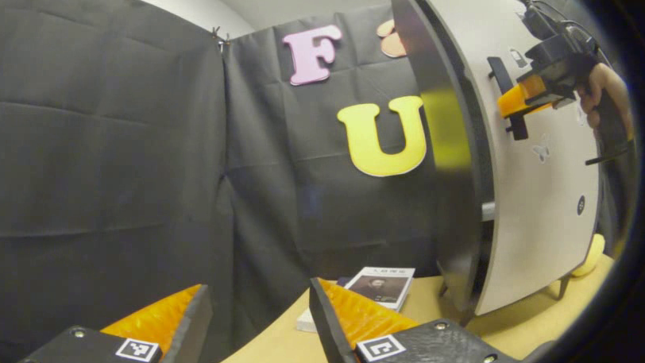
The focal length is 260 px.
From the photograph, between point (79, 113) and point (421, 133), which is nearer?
point (79, 113)

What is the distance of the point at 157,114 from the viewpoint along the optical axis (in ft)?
2.413

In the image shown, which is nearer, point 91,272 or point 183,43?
point 91,272

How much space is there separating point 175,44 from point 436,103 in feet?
3.486

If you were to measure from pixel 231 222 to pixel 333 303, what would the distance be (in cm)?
99.9

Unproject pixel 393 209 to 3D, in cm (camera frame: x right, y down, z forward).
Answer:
(28.1, 12.4, 96.2)

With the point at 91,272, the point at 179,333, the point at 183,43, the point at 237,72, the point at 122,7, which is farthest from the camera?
the point at 237,72

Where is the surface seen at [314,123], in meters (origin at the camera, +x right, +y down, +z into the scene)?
(-0.026, -0.271, 1.029)

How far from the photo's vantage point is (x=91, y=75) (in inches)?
18.41

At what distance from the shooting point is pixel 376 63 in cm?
98.1

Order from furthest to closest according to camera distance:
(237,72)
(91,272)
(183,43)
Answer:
1. (237,72)
2. (183,43)
3. (91,272)

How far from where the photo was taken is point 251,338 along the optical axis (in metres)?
1.062

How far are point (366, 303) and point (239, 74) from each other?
125.0 cm

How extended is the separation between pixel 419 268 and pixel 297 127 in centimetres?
84.5

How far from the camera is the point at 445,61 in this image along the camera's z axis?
1.311 ft

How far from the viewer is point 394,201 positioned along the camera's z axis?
0.961 metres

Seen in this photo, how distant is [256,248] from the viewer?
107.2cm

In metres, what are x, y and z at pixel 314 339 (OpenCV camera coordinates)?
(0.014, 0.462, 0.540)

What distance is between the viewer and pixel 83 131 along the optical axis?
0.463 m

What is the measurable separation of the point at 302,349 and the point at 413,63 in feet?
3.030

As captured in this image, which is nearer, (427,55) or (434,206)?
(427,55)

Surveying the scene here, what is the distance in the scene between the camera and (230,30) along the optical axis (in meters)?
1.814

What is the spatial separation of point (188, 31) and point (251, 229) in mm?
1134
